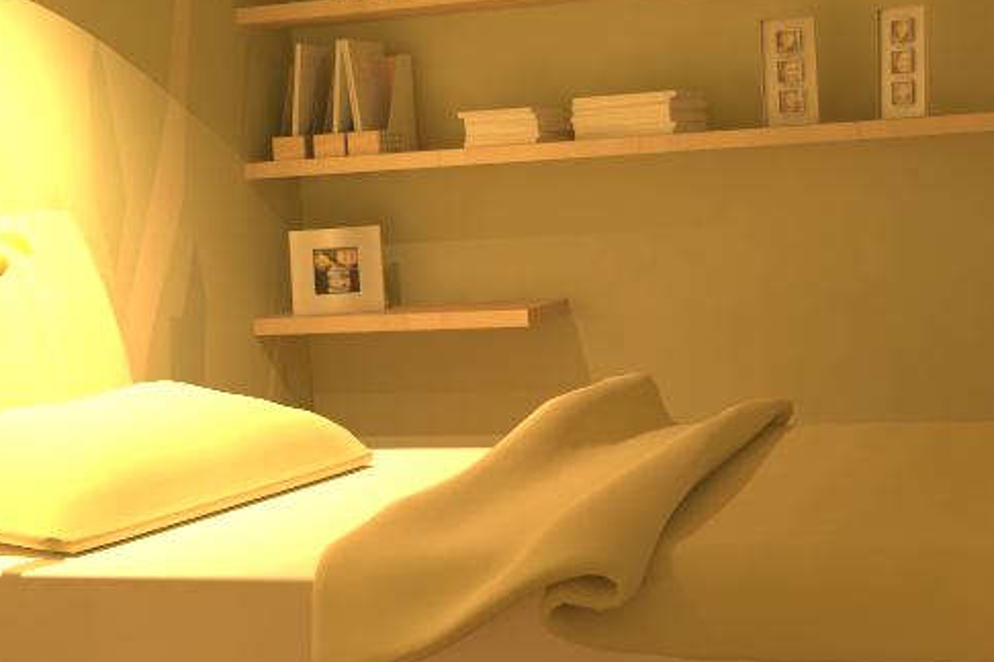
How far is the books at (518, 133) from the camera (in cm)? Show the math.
Edge pixels: (464, 133), (573, 134)
True size: about 27.3 cm
Size in the image = sqrt((573 - 464)^2 + (134 - 133)^2) = 109 px
Focal length: about 1810 px
Distance from the camera = focal length * true size / size in the image = 1810 * 27.3 / 109 = 453.3 cm
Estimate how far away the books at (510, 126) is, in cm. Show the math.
Edge pixels: (464, 126), (571, 125)
True size: about 27.1 cm
Size in the image = sqrt((571 - 464)^2 + (126 - 125)^2) = 107 px
Distance from the camera = focal length * true size / size in the image = 1810 * 27.1 / 107 = 458.4 cm
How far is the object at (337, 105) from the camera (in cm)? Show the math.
Edge pixels: (345, 51), (318, 157)
True size: about 28.5 cm
Size in the image = sqrt((345 - 318)^2 + (157 - 51)^2) = 109 px
Distance from the camera = focal length * true size / size in the image = 1810 * 28.5 / 109 = 473.3 cm
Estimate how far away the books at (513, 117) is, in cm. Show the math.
Edge pixels: (458, 116), (571, 116)
True size: about 28.4 cm
Size in the image = 571 - 458 = 113 px
Distance from the camera = focal length * true size / size in the image = 1810 * 28.4 / 113 = 454.9 cm
